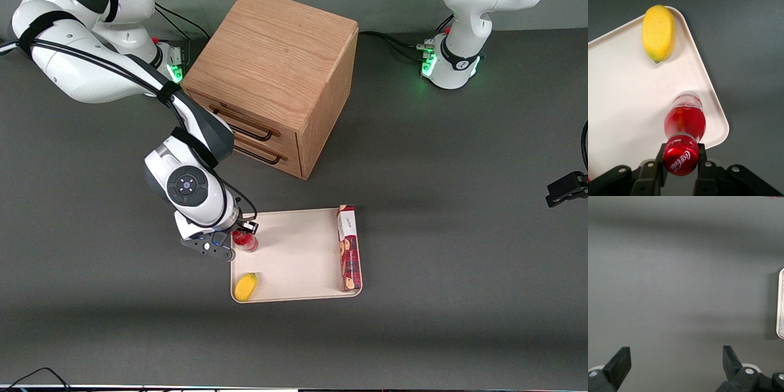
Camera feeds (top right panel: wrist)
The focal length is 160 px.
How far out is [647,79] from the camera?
288 mm

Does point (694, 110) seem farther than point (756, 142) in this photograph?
No

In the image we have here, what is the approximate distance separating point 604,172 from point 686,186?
0.564ft

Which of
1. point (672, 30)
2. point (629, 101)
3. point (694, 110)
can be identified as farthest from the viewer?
point (629, 101)

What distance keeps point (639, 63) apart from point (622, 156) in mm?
190

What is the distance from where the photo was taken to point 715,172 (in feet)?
0.321

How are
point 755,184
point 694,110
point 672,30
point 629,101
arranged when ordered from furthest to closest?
point 629,101 → point 672,30 → point 694,110 → point 755,184

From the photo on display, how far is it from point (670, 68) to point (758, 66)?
0.157 m

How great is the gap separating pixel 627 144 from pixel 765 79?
0.291m

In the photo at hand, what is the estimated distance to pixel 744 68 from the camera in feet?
0.909

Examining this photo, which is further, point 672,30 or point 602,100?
point 602,100

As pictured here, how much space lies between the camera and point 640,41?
0.905 ft

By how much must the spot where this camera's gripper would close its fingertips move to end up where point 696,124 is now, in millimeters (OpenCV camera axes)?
(15, -27, 6)

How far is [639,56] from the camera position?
0.281 m

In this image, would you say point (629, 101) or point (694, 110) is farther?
point (629, 101)

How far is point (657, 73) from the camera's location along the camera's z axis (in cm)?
28.5

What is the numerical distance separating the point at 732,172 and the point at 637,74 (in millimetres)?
240

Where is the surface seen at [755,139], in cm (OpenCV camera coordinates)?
(13.6, 8.1, 30.1)

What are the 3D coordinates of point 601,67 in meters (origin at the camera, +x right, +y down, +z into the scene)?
(-0.153, -0.056, 0.288)

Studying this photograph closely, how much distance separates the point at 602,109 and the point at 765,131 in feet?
1.029

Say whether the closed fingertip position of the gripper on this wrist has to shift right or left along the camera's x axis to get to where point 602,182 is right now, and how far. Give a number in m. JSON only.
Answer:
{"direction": "left", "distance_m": 0.045}

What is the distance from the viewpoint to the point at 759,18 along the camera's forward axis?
0.854ft

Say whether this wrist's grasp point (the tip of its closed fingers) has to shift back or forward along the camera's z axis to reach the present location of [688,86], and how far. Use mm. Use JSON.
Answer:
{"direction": "forward", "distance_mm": 132}

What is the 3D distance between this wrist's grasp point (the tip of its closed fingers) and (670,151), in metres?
0.045

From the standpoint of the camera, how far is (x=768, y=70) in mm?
276

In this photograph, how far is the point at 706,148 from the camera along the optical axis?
29.8 cm

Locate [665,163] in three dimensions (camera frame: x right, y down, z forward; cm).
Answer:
(-1.5, 4.9, 11.6)
